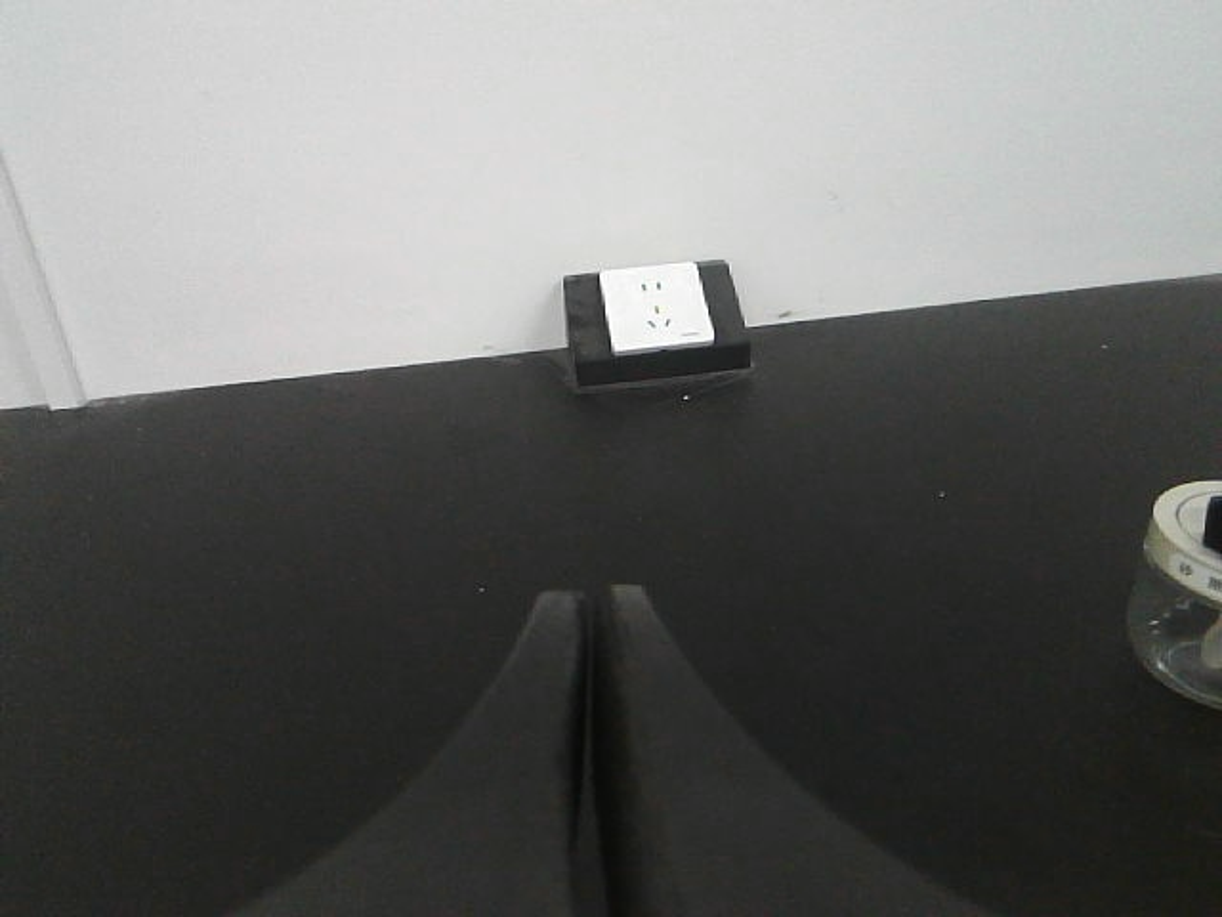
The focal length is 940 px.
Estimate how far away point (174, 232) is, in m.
0.770
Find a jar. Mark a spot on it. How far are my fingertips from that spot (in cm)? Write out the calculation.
Where the fingertips would meet: pixel (588, 649), depth ≈ 12.0 cm
Jar: pixel (1177, 591), depth ≈ 40.5 cm
Ahead = object depth - fingertip depth = 40.5 - 12.0 = 28.5 cm
Right of the fingertips ≈ 25.4 cm
Down from the fingertips ≈ 4.6 cm
Straight-line distance = √(ahead² + right² + down²) = √(28.5² + 25.4² + 4.6²) = 38.5 cm
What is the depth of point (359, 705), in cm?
46.2
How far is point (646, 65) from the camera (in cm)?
75.1
